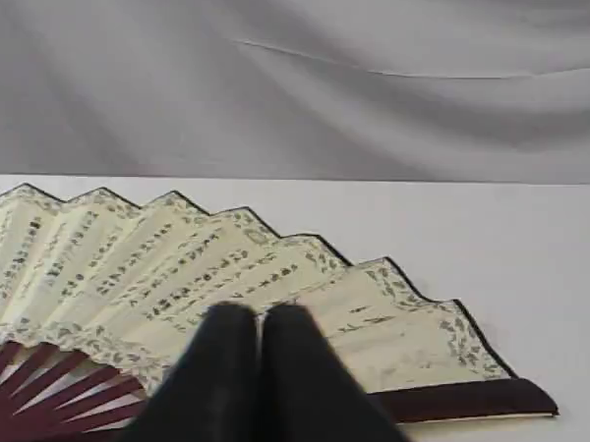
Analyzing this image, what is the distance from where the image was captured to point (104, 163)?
1.537 metres

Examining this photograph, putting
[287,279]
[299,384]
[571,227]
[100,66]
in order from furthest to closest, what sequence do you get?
[100,66] → [571,227] → [287,279] → [299,384]

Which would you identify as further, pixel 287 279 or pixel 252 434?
pixel 287 279

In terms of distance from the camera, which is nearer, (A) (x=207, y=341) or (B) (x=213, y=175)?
(A) (x=207, y=341)

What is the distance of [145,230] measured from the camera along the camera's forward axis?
1.998 ft

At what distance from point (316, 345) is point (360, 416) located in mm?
16

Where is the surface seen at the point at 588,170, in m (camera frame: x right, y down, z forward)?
(0.531, -0.093, 1.645)

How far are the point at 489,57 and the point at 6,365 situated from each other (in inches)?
48.46

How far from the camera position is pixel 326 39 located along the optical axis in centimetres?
149.0

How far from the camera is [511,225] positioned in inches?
25.83

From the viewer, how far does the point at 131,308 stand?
1.686 ft

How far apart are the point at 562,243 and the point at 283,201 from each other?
0.658 ft

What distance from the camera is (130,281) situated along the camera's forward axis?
0.545 meters

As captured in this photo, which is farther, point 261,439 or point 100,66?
point 100,66

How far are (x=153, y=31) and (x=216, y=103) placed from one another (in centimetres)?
16.3

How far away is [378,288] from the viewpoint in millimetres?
562

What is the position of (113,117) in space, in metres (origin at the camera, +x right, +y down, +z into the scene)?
(-0.310, -0.177, 1.502)

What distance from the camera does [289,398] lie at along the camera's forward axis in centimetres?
9.0

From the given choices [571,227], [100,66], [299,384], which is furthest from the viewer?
[100,66]

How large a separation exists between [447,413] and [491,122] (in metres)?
1.193

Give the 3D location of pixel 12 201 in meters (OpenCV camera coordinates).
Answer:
(-0.202, -0.014, 0.631)

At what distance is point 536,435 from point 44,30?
1.178 m

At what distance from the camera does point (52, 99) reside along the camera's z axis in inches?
58.10
